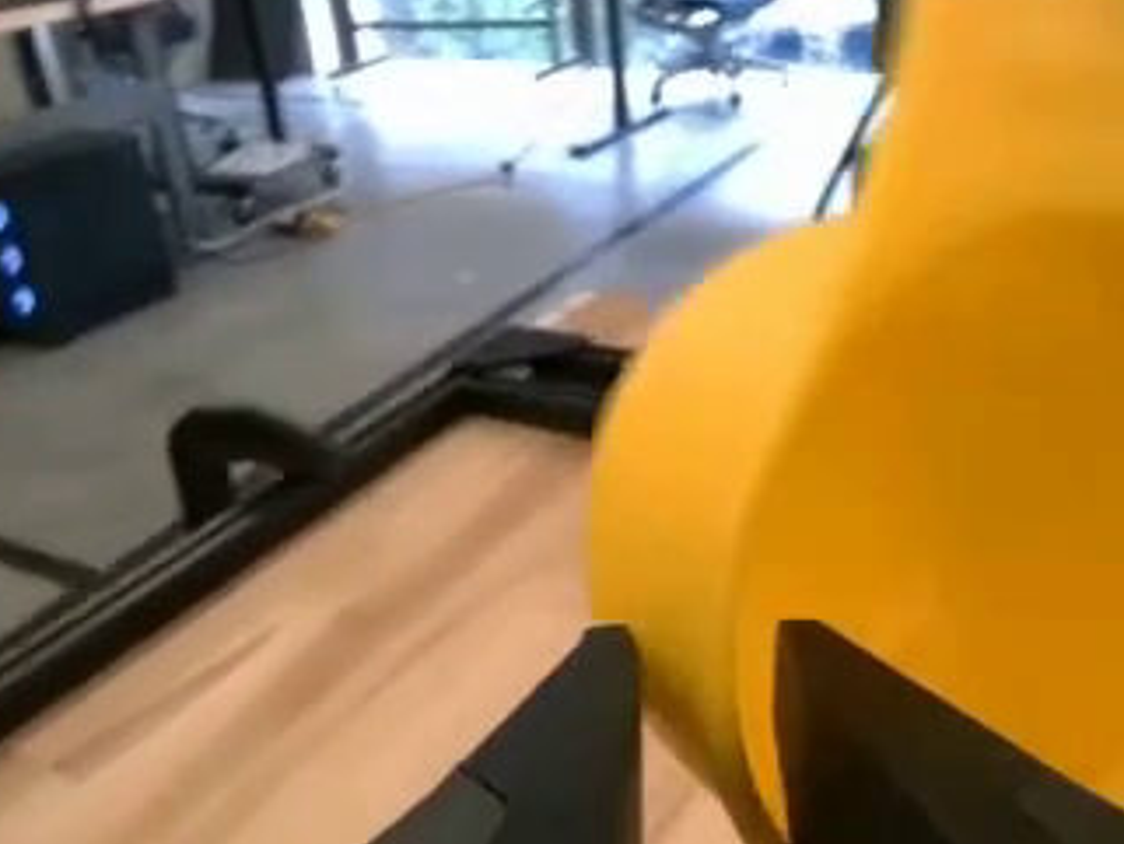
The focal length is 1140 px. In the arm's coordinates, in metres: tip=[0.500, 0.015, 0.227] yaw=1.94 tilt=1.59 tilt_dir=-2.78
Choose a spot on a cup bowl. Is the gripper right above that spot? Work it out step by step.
Cup bowl: pixel (961, 520)
Where the gripper would land: (705, 667)
Gap right in the image ≈ 0.033 m
Gap up in the image ≈ 0.031 m
Image right, in the arm's axes = (cos(yaw), sin(yaw)) = (cos(1.94), sin(1.94)) = (-0.361, 0.933)
Image up, in the arm's axes = (-sin(yaw), cos(yaw)) = (-0.933, -0.361)
Move = gap right × image right + gap up × image up = 0.033 × (-0.361, 0.933) + 0.031 × (-0.933, -0.361) = (-0.041, 0.020) m
New position = tip + move = (0.500, 0.015) + (-0.041, 0.020) = (0.459, 0.035) m
Length of the move = √((-0.041)² + 0.020²) = 0.046 m
Lined up (within 0.02 m)? 0.046 ≥ 0.02, so no
